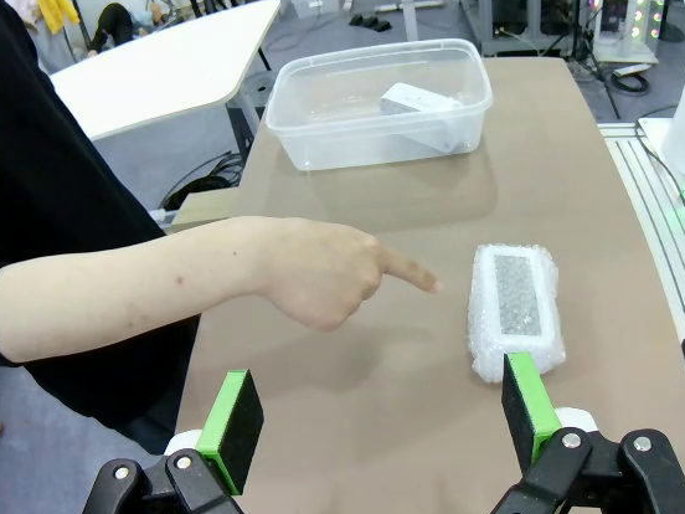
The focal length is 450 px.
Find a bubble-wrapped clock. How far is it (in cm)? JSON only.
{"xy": [515, 311], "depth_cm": 43.4}
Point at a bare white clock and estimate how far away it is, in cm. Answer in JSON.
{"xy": [418, 103], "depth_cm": 65.3}
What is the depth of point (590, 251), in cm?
53.9
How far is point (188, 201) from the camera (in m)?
1.71
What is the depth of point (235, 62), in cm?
101.9
